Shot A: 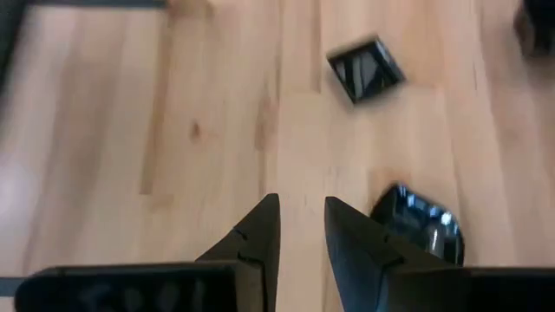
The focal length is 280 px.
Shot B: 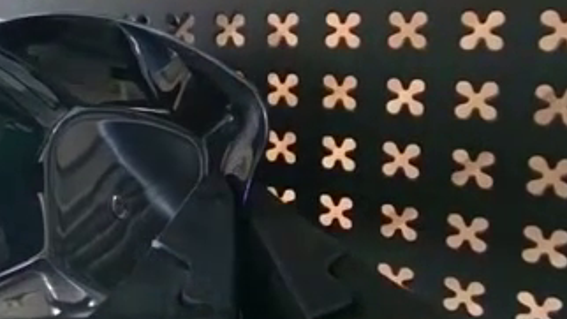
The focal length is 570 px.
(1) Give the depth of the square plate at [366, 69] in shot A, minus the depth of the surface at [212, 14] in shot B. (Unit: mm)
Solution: 177 millimetres
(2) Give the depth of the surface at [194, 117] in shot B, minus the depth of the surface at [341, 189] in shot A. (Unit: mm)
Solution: -153 millimetres
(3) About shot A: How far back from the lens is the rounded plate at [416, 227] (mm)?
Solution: about 238 millimetres
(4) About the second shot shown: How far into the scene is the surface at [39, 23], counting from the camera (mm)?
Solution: about 113 millimetres
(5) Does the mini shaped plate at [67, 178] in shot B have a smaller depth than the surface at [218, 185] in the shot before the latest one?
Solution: yes
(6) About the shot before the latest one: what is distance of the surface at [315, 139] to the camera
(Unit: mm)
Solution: about 281 millimetres
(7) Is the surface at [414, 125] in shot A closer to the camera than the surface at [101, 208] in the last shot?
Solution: no
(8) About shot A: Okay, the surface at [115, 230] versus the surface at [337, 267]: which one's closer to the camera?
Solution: the surface at [337, 267]
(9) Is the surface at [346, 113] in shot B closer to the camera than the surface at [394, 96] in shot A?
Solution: yes
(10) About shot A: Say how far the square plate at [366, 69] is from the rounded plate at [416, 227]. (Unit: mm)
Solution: about 161 millimetres
